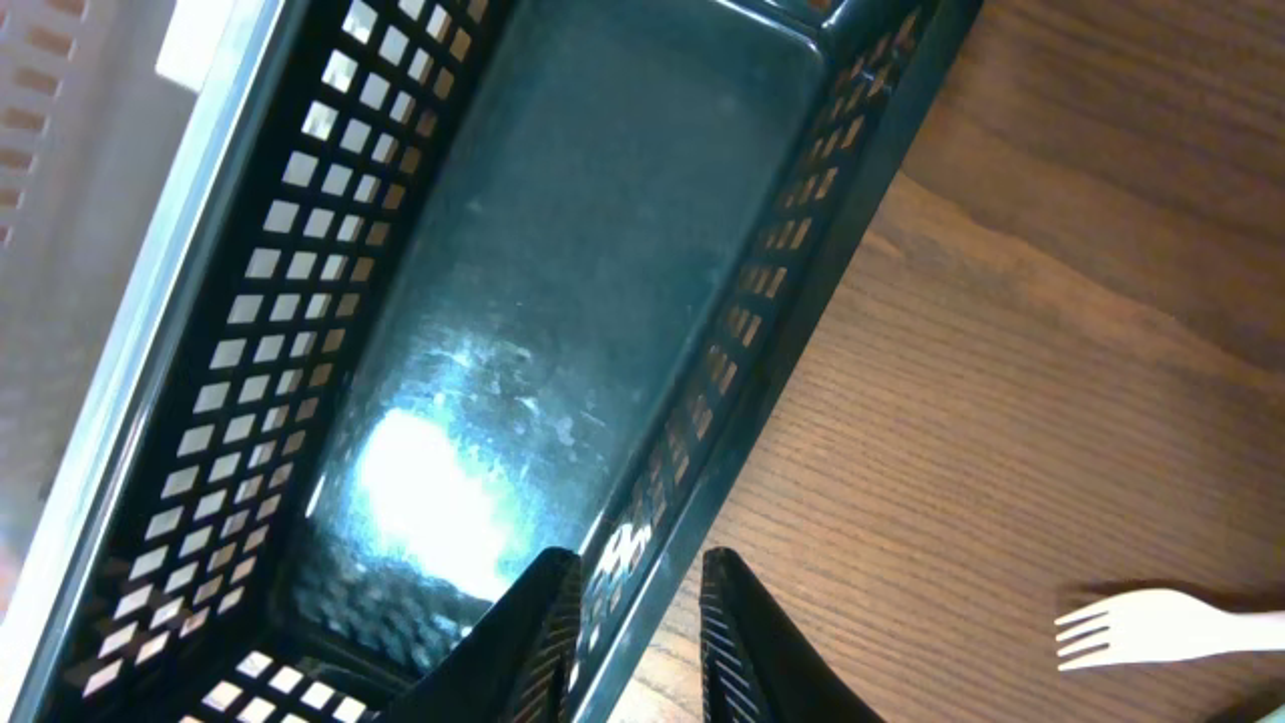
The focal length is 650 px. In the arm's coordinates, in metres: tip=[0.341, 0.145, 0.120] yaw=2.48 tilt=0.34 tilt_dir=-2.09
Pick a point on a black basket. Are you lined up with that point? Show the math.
Black basket: pixel (515, 282)
Where the gripper would land: (657, 427)
Offset right in the picture ≈ -0.049 m
Offset up in the picture ≈ 0.049 m
Picture right, in the arm's axes = (cos(yaw), sin(yaw)) = (cos(2.48), sin(2.48)) = (-0.789, 0.614)
Picture up, in the arm's axes = (-sin(yaw), cos(yaw)) = (-0.614, -0.789)
Move = offset right × picture right + offset up × picture up = -0.049 × (-0.789, 0.614) + 0.049 × (-0.614, -0.789) = (0.009, -0.069) m
Target = tip + move = (0.341, 0.145) + (0.009, -0.069) = (0.350, 0.076) m
Distance to move = √(0.009² + (-0.069)²) = 0.070 m
Lined up (within 0.02 m)? 0.070 ≥ 0.02, so no
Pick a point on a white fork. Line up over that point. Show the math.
White fork: pixel (1149, 625)
Where the gripper would land: (657, 427)
Offset right in the picture ≈ 0.168 m
Offset up in the picture ≈ -0.064 m
Picture right, in the arm's axes = (cos(yaw), sin(yaw)) = (cos(2.48), sin(2.48)) = (-0.789, 0.614)
Picture up, in the arm's axes = (-sin(yaw), cos(yaw)) = (-0.614, -0.789)
Move = offset right × picture right + offset up × picture up = 0.168 × (-0.789, 0.614) + (-0.064) × (-0.614, -0.789) = (-0.093, 0.154) m
Target = tip + move = (0.341, 0.145) + (-0.093, 0.154) = (0.248, 0.299) m
Distance to move = √((-0.093)² + 0.154²) = 0.180 m
Already lined up (within 0.02 m)? 0.180 ≥ 0.02, so no
